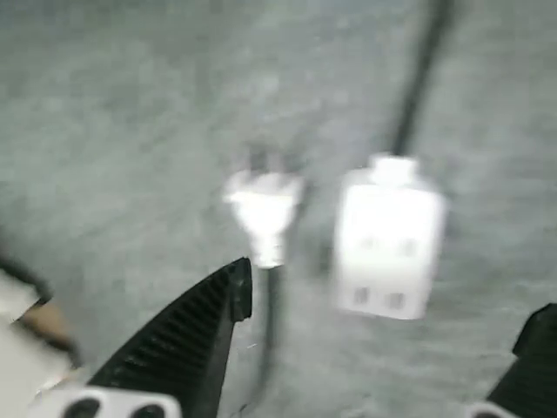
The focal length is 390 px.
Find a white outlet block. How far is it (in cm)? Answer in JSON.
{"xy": [389, 238], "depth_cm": 14.4}
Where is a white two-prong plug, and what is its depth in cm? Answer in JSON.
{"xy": [263, 206], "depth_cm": 14.5}
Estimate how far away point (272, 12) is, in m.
0.11
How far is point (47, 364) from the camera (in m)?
0.21
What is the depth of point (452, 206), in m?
0.13
